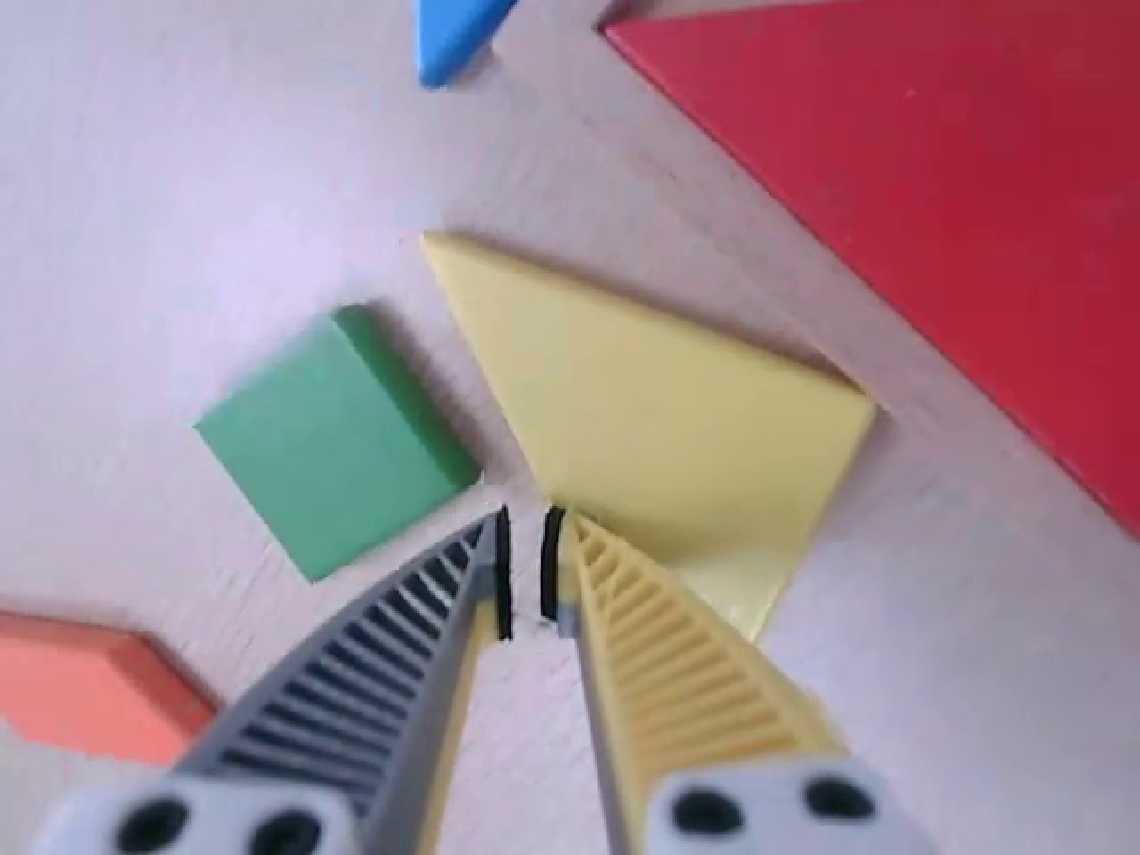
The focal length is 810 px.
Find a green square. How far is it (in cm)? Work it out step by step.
Location: (332, 437)
Endpoints: (274, 356), (398, 532)
Size in the image = √((398 − 274)² + (532 − 356)²) = 215 px
True size ≈ 3.4 cm
Distance from the camera = focal length × true size / size in the image = 810 × 3.4 / 215 = 12.8 cm
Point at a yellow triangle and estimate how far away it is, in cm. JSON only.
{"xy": [659, 430], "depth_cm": 12.2}
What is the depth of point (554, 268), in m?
0.121
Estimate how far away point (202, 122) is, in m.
0.129
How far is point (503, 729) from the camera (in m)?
0.145
